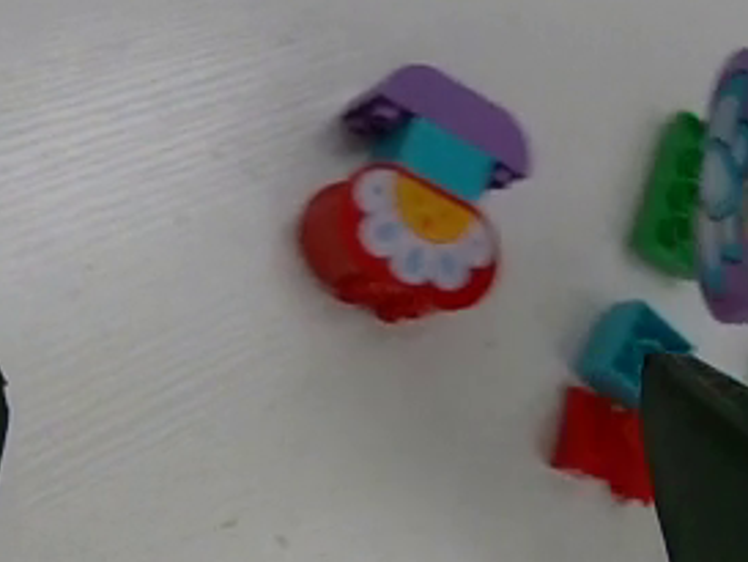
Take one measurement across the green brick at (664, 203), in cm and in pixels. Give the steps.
Actual span: about 6.3 cm
Endpoints: (660, 268), (670, 121)
Apparent span = sqrt((670 - 660)^2 + (268 - 121)^2) = 147 px
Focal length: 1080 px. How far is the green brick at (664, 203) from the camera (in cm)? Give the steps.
Distance from the camera = focal length * actual span / apparent span = 1080 * 6.3 / 147 = 46.3 cm
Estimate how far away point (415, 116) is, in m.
0.36
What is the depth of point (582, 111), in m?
0.43
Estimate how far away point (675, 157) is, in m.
0.44
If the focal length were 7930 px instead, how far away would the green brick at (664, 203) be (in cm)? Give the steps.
Distance from the camera = focal length * actual span / apparent span = 7930 * 6.3 / 147 = 339.9 cm
